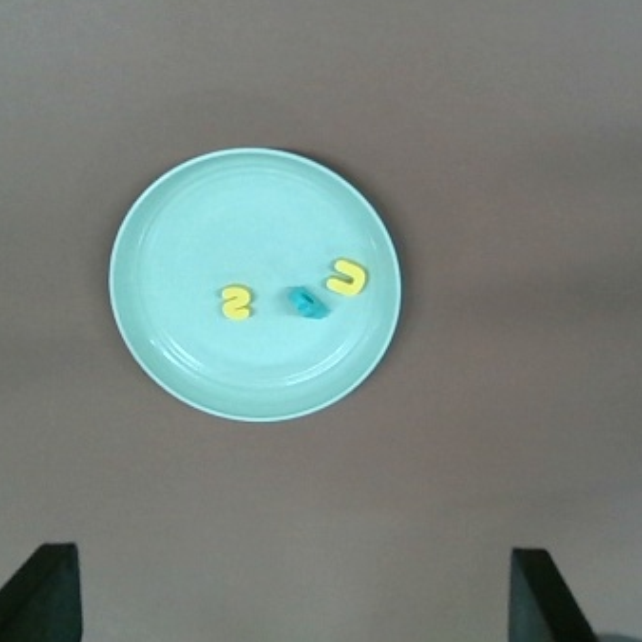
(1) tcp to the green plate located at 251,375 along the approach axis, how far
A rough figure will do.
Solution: 15 in
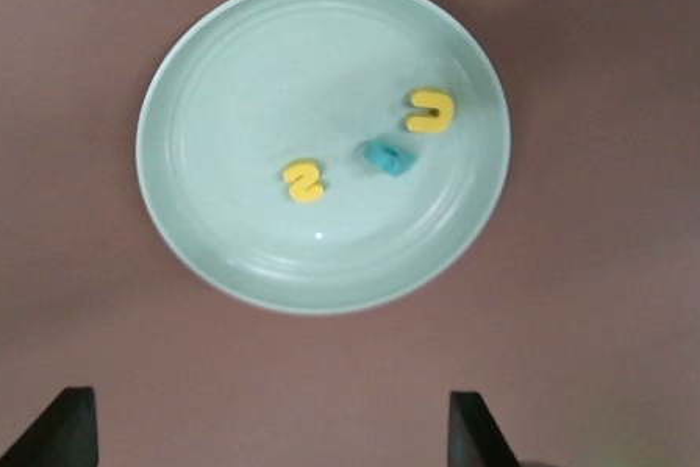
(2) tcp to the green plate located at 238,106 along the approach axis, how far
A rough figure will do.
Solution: 7 in
